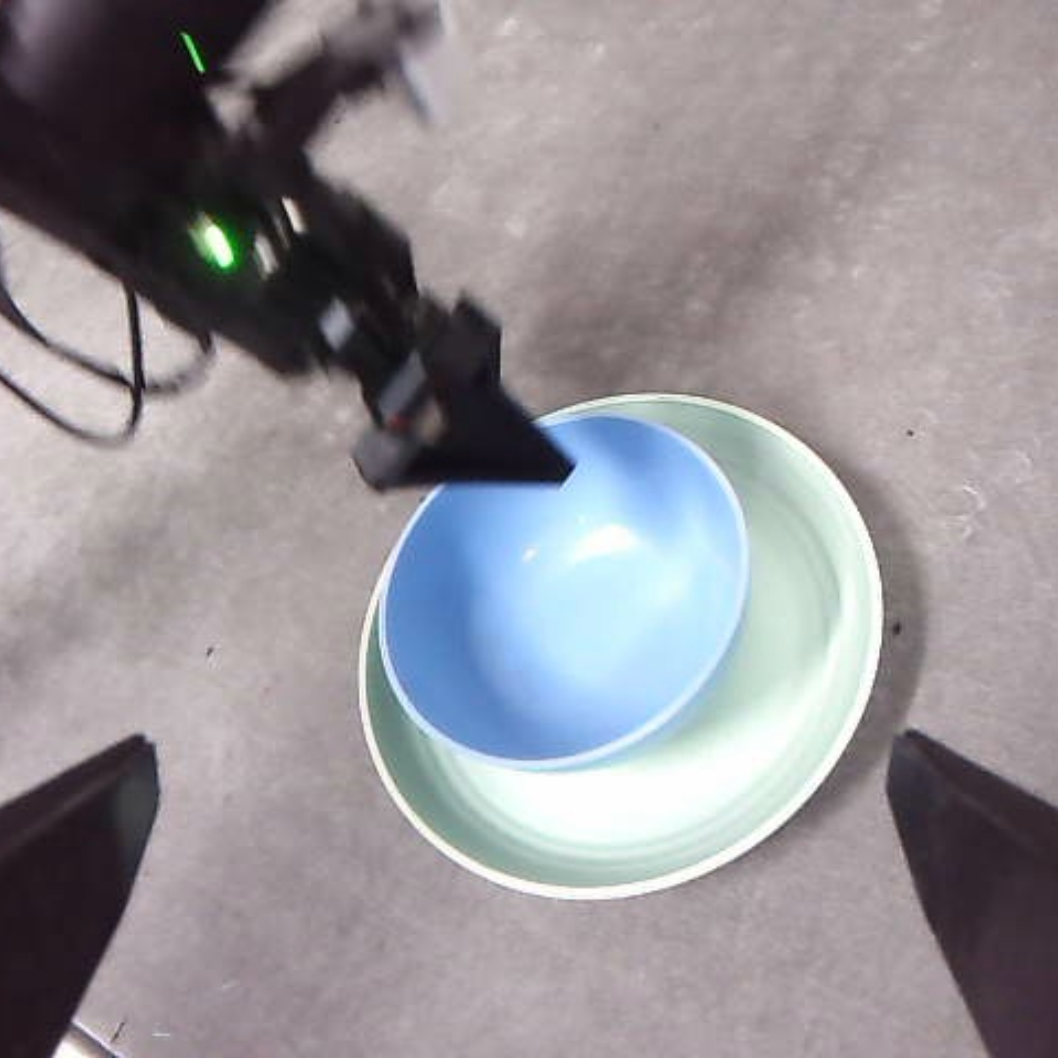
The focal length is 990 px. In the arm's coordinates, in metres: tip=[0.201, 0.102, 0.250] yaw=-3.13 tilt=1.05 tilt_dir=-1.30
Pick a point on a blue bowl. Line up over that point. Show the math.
Blue bowl: pixel (560, 616)
Spot straight below the gripper: (839, 1045)
Error right in the picture ≈ -0.078 m
Error up in the picture ≈ 0.155 m
Picture right, in the arm's axes = (cos(yaw), sin(yaw)) = (cos(-3.13), sin(-3.13)) = (-1.000, -0.012)
Picture up, in the arm's axes = (-sin(yaw), cos(yaw)) = (0.012, -1.000)
Move = error right × picture right + error up × picture up = -0.078 × (-1.000, -0.012) + 0.155 × (0.012, -1.000) = (0.080, -0.154) m
Target = tip + move = (0.201, 0.102) + (0.080, -0.154) = (0.281, -0.052) m
Distance to move = √(0.080² + (-0.154)²) = 0.174 m
Already lined up (within 0.02 m)? 0.174 ≥ 0.02, so no
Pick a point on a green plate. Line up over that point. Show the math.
Green plate: pixel (653, 816)
Spot straight below the gripper: (839, 1045)
Error right in the picture ≈ -0.048 m
Error up in the picture ≈ 0.072 m
Picture right, in the arm's axes = (cos(yaw), sin(yaw)) = (cos(-3.13), sin(-3.13)) = (-1.000, -0.012)
Picture up, in the arm's axes = (-sin(yaw), cos(yaw)) = (0.012, -1.000)
Move = error right × picture right + error up × picture up = -0.048 × (-1.000, -0.012) + 0.072 × (0.012, -1.000) = (0.049, -0.071) m
Target = tip + move = (0.201, 0.102) + (0.049, -0.071) = (0.250, 0.031) m
Distance to move = √(0.049² + (-0.071)²) = 0.086 m
Already lined up (within 0.02 m)? 0.086 ≥ 0.02, so no
